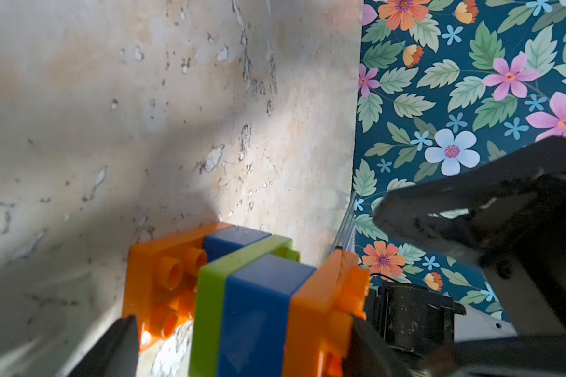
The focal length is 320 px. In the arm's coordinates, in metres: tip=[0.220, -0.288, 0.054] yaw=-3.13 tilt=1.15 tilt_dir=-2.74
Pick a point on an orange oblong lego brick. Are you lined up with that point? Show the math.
Orange oblong lego brick: pixel (328, 299)
Spot straight below the gripper: (243, 332)
Gap right in the picture ≈ 0.005 m
Gap up in the picture ≈ 0.013 m
Picture right, in the arm's axes = (cos(yaw), sin(yaw)) = (cos(-3.13), sin(-3.13)) = (-1.000, -0.012)
Picture up, in the arm's axes = (-sin(yaw), cos(yaw)) = (0.012, -1.000)
Move = gap right × picture right + gap up × picture up = 0.005 × (-1.000, -0.012) + 0.013 × (0.012, -1.000) = (-0.005, -0.013) m
Target = tip + move = (0.220, -0.288) + (-0.005, -0.013) = (0.215, -0.301) m
Length of the move = √((-0.005)² + (-0.013)²) = 0.014 m
Lined up (within 0.02 m)? 0.014 < 0.02, so yes
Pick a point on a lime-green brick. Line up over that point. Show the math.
Lime-green brick: pixel (215, 271)
Spot straight below the gripper: (243, 332)
Gap right in the picture ≈ -0.003 m
Gap up in the picture ≈ 0.018 m
Picture right, in the arm's axes = (cos(yaw), sin(yaw)) = (cos(-3.13), sin(-3.13)) = (-1.000, -0.012)
Picture up, in the arm's axes = (-sin(yaw), cos(yaw)) = (0.012, -1.000)
Move = gap right × picture right + gap up × picture up = -0.003 × (-1.000, -0.012) + 0.018 × (0.012, -1.000) = (0.003, -0.018) m
Target = tip + move = (0.220, -0.288) + (0.003, -0.018) = (0.223, -0.306) m
Length of the move = √(0.003² + (-0.018)²) = 0.018 m
Lined up to begin with (within 0.02 m)? 0.018 < 0.02, so yes
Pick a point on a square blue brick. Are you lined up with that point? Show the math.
Square blue brick: pixel (264, 285)
Spot straight below the gripper: (243, 332)
Gap right in the picture ≈ -0.001 m
Gap up in the picture ≈ 0.016 m
Picture right, in the arm's axes = (cos(yaw), sin(yaw)) = (cos(-3.13), sin(-3.13)) = (-1.000, -0.012)
Picture up, in the arm's axes = (-sin(yaw), cos(yaw)) = (0.012, -1.000)
Move = gap right × picture right + gap up × picture up = -0.001 × (-1.000, -0.012) + 0.016 × (0.012, -1.000) = (0.001, -0.016) m
Target = tip + move = (0.220, -0.288) + (0.001, -0.016) = (0.221, -0.304) m
Length of the move = √(0.001² + (-0.016)²) = 0.016 m
Lined up (within 0.02 m)? 0.016 < 0.02, so yes
